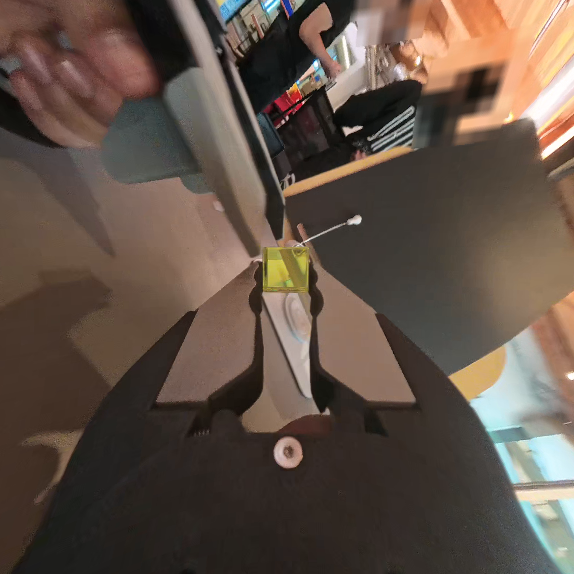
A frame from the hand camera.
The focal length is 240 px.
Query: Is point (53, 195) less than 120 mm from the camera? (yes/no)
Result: no
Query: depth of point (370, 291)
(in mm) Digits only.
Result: 295
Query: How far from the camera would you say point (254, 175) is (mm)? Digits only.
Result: 96
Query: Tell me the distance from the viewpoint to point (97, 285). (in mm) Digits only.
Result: 157
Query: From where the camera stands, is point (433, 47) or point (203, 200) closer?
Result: point (203, 200)
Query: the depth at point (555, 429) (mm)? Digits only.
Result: 4749
